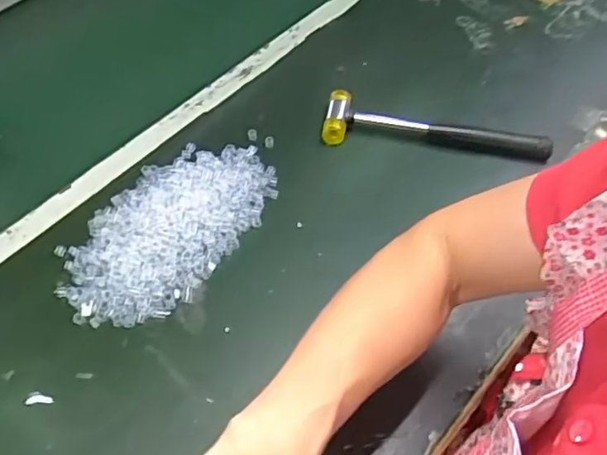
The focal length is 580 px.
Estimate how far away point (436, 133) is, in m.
0.61
